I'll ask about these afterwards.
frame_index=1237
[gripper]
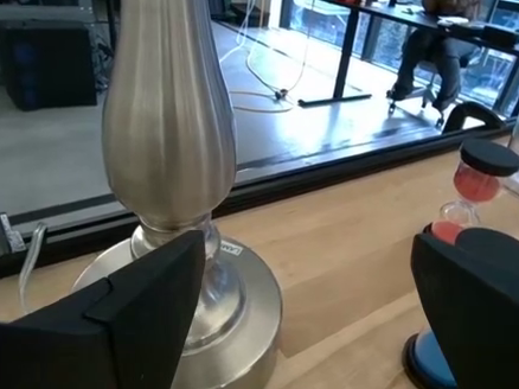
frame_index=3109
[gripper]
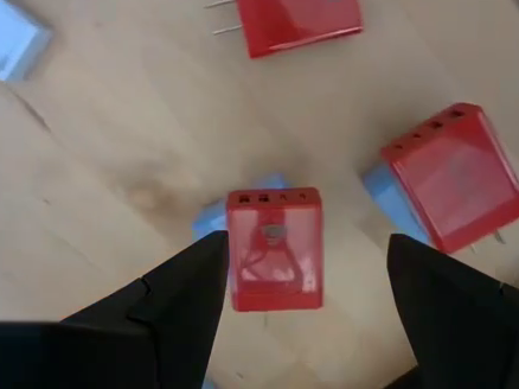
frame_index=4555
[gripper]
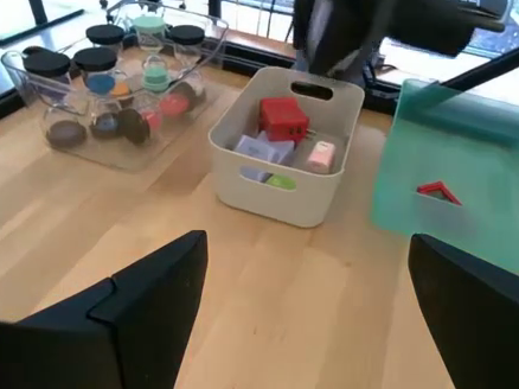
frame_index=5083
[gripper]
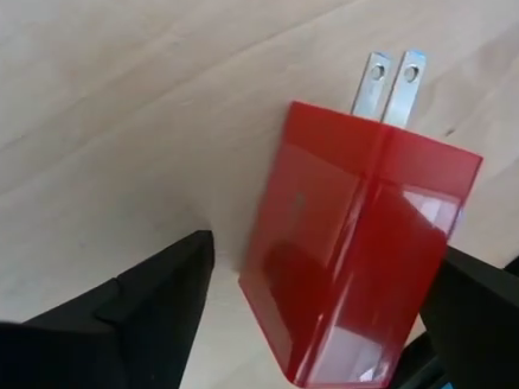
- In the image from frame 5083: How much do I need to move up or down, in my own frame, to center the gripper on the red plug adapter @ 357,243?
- Up: 0.018 m
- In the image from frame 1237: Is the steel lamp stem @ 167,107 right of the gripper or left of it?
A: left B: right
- A
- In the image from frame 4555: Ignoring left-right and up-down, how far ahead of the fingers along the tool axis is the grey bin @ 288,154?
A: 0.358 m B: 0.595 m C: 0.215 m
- A
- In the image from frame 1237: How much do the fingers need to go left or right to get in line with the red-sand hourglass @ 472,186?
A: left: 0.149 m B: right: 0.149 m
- B
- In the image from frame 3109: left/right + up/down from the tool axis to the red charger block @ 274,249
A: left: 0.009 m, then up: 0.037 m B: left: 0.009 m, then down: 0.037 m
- B
